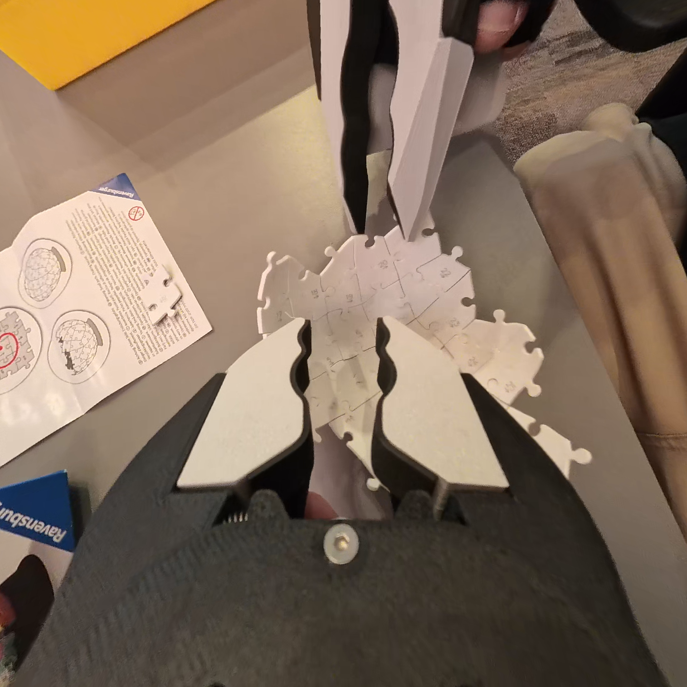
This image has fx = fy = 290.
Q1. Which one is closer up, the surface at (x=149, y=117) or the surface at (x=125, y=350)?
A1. surface at (x=125, y=350)

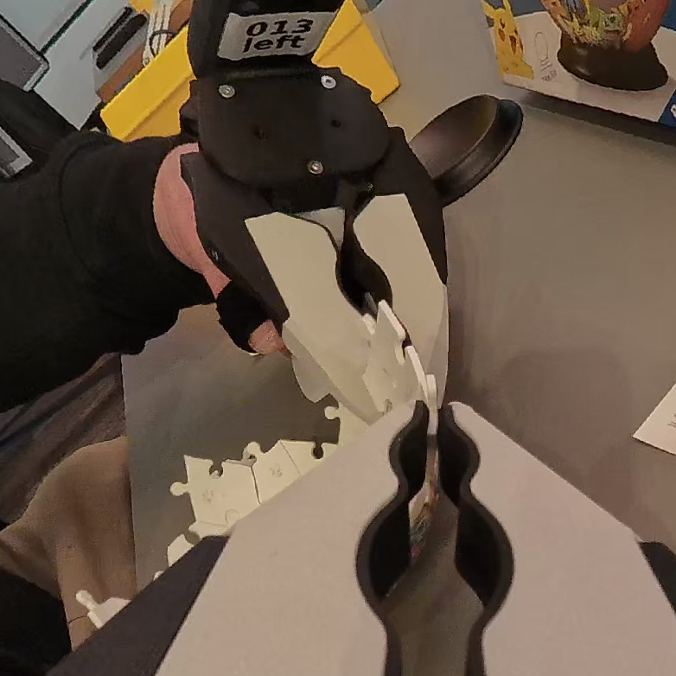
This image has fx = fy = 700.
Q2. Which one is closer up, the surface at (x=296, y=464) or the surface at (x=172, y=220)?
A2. surface at (x=296, y=464)

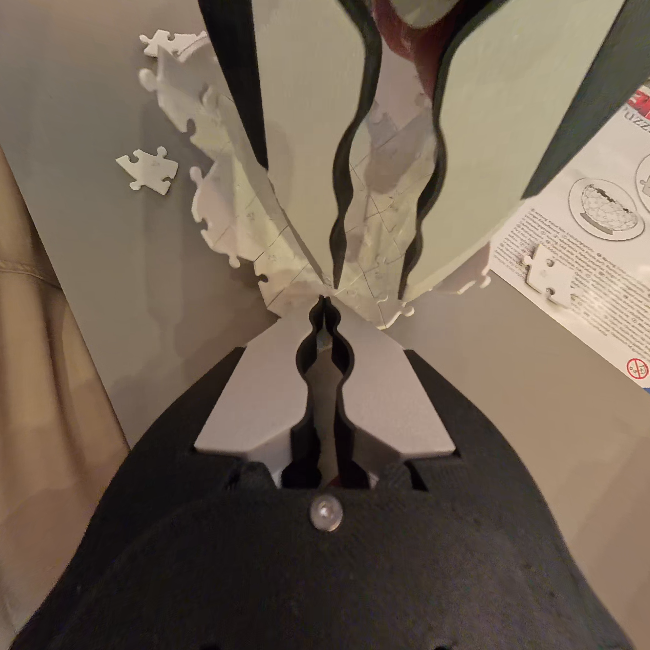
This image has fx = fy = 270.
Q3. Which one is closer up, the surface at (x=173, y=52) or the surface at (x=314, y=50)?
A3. surface at (x=314, y=50)

